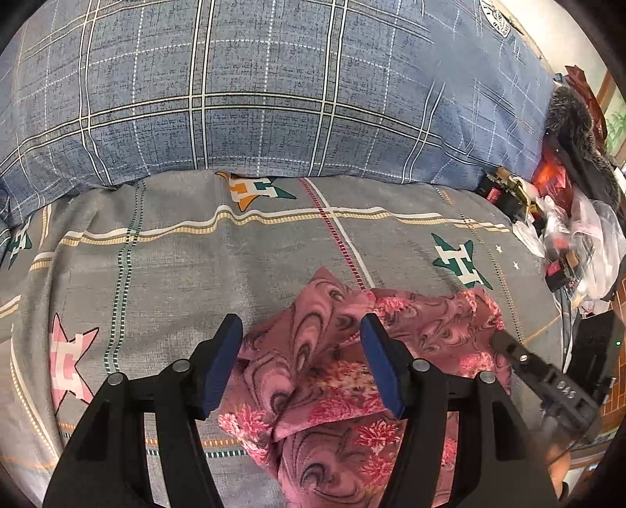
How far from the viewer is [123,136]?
0.203 metres

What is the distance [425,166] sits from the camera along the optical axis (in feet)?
1.120

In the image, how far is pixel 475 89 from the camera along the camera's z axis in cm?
25.5

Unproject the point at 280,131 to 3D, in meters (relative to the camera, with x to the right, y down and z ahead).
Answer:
(-0.027, -0.156, 0.268)

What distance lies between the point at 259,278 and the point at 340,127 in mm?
221

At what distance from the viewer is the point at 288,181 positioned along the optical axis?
0.275 m

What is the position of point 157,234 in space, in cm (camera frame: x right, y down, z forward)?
(-14.0, -2.2, 20.2)

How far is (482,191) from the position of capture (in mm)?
402

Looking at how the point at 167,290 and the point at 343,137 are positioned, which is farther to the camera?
the point at 343,137

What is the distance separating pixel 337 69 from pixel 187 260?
274 mm

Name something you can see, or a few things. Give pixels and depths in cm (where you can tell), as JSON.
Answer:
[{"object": "grey star-print bedspread", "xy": [176, 266], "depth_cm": 18.8}, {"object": "garment", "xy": [337, 364]}, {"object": "blue plaid pillow", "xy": [274, 86], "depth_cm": 22.7}]

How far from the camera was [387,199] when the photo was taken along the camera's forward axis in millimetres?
282

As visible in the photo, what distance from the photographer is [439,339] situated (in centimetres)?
15.0

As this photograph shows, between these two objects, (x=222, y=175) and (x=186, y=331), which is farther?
(x=222, y=175)

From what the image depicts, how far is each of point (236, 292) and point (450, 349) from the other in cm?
17.2

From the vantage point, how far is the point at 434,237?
263 mm

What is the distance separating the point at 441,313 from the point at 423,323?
2.0 cm

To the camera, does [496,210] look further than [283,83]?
Yes
